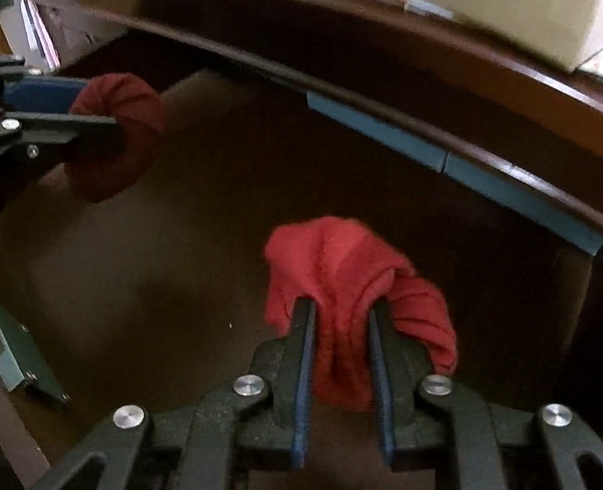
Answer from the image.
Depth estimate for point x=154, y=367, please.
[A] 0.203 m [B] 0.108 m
[A]
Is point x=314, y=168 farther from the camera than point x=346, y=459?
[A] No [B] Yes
[B]
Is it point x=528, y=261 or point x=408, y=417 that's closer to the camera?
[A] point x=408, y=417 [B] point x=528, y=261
[A]
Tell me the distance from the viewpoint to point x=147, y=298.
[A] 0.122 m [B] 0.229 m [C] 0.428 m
[B]
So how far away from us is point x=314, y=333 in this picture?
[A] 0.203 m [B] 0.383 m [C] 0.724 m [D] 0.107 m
[D]
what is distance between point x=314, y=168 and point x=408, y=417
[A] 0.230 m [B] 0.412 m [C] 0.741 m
[A]
